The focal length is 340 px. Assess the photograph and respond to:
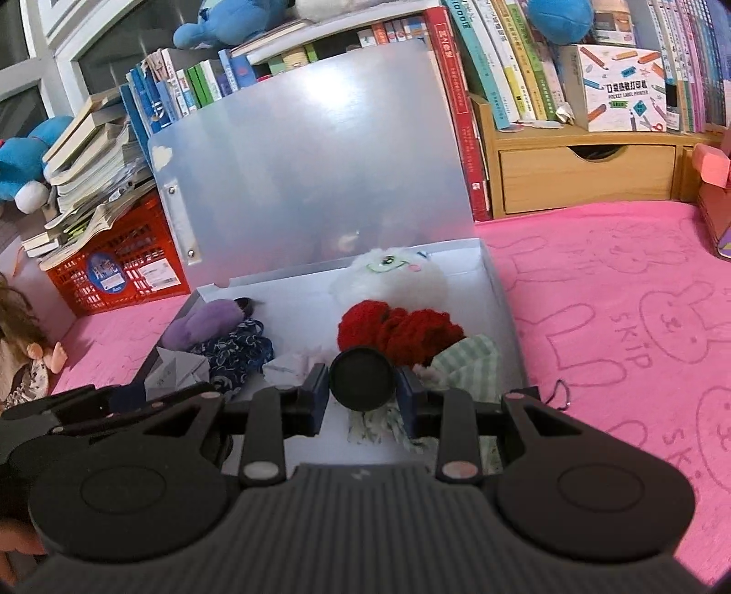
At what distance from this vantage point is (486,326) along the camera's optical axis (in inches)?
8.81

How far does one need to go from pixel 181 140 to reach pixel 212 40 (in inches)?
5.36

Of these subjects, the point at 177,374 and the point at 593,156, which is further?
the point at 593,156

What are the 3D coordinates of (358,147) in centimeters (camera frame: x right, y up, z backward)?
(-0.3, 13.5, -30.3)

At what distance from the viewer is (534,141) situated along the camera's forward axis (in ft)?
0.92

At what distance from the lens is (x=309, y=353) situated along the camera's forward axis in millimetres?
250

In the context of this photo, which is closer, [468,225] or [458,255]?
[458,255]

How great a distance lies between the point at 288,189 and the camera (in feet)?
1.05

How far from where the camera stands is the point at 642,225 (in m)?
0.26

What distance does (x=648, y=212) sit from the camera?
0.27 metres

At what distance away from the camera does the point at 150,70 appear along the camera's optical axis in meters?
0.26

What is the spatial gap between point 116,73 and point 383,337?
84.7 centimetres

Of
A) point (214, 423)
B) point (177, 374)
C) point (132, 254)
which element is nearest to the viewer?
point (214, 423)

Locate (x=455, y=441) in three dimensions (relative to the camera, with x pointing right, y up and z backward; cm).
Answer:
(2.0, -3.3, -6.7)

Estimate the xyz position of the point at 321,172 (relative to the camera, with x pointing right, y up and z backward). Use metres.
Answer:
(-0.038, 0.114, -0.313)

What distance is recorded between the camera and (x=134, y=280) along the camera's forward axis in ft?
1.38

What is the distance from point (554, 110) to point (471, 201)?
0.534ft

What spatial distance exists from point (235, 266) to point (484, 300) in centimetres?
25.1

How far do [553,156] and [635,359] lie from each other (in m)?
0.21

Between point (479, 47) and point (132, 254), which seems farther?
point (132, 254)

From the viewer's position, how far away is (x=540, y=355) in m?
0.20

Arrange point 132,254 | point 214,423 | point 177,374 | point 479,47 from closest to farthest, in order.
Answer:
1. point 214,423
2. point 177,374
3. point 479,47
4. point 132,254

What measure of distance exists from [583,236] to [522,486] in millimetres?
311
